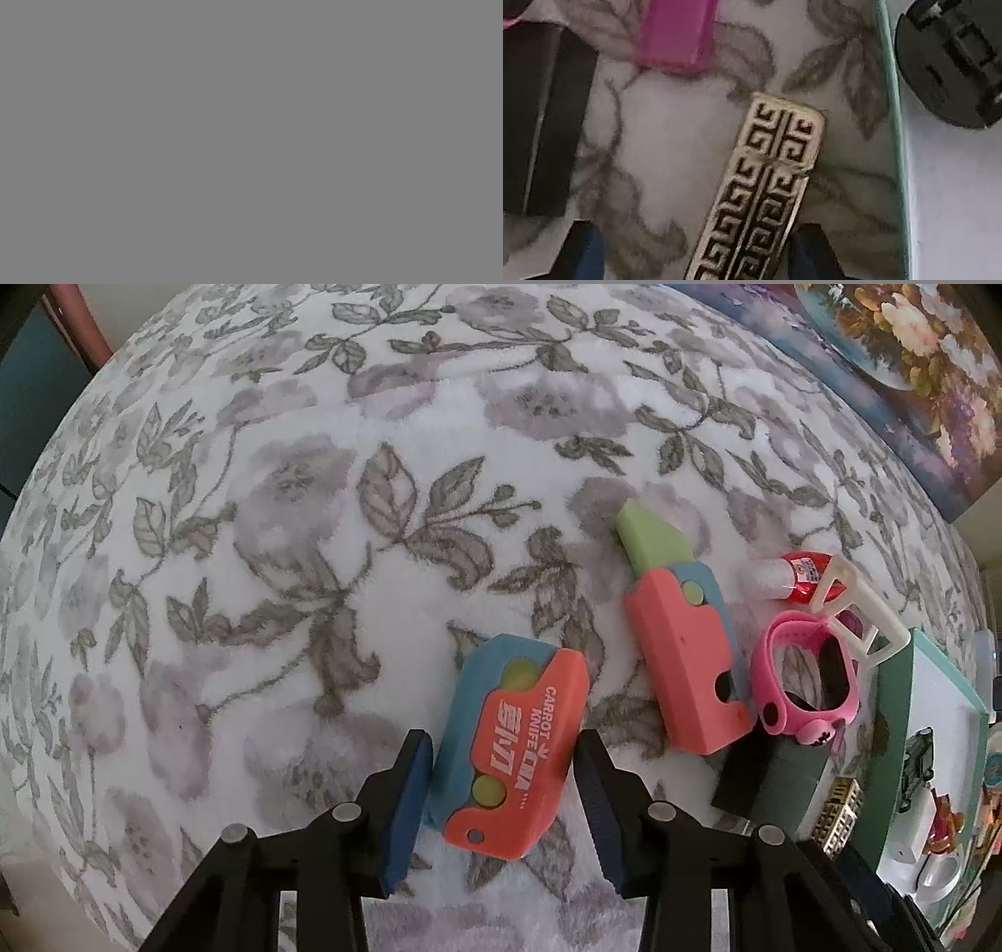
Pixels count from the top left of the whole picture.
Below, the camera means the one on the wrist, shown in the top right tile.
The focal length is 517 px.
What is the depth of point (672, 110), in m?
0.146
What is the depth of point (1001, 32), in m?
0.106
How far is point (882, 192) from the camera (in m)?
0.128
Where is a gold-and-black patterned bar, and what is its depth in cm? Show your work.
Location: (741, 255)
Edges: (700, 237), (778, 268)
Apparent size = sqrt((778 - 700)^2 + (268 - 237)^2) = 84 px
True size: about 2.0 cm
Depth = focal length * true size / apparent size = 517 * 2.0 / 84 = 12.3 cm
